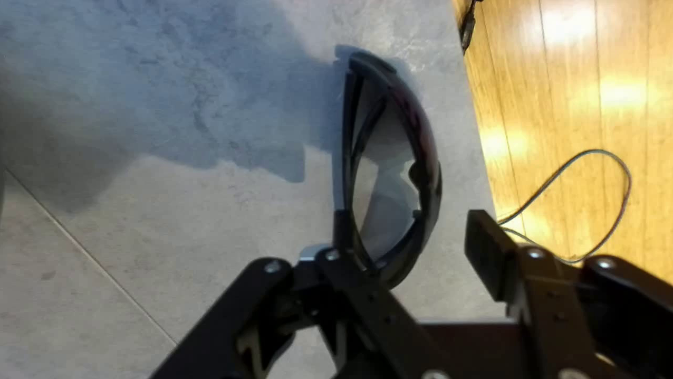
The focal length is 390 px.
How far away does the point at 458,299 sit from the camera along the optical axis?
279 millimetres

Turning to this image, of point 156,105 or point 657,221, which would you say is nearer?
point 156,105

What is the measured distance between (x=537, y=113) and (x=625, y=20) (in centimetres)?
30.1

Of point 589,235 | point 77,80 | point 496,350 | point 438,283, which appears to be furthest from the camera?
point 589,235

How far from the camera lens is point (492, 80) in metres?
1.039

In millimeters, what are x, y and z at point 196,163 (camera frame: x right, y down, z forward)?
(-71, -13, 198)

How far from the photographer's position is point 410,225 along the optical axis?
238mm

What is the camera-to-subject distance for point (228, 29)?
0.170 meters

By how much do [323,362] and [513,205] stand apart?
114.4cm

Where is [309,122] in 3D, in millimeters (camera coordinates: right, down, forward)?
(-14, -34, 197)

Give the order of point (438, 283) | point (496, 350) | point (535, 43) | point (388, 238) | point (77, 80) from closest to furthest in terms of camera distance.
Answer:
point (496, 350) → point (77, 80) → point (388, 238) → point (438, 283) → point (535, 43)

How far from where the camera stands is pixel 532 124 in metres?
1.122

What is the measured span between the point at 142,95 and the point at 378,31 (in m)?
0.112

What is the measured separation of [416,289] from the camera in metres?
0.267

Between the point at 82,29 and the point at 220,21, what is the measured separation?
5.6 centimetres

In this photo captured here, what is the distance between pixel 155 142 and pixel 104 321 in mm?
125

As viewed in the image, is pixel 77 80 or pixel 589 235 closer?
pixel 77 80

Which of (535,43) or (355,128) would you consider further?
(535,43)

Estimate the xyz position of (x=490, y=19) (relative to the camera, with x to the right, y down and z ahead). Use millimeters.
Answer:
(383, -421, 960)

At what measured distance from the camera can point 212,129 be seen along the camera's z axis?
0.625 ft

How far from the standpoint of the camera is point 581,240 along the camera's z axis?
1.388 meters

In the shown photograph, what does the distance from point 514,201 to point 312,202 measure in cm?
120.0

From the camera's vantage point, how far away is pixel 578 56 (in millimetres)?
1036
